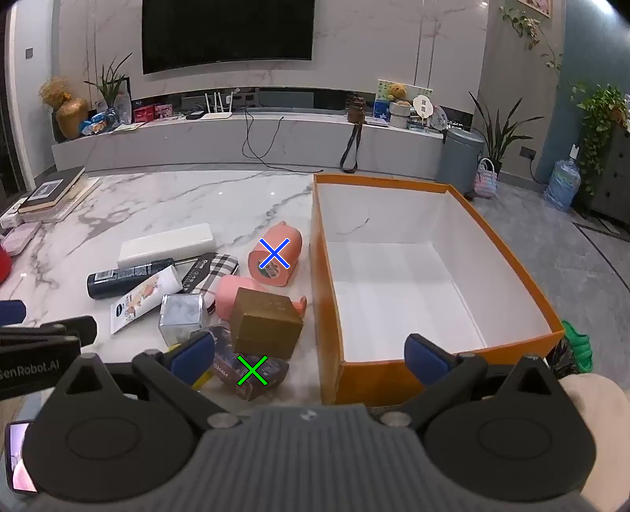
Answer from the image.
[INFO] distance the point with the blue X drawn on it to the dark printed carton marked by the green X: 154 mm.
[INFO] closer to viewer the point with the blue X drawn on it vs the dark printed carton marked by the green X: The dark printed carton marked by the green X.
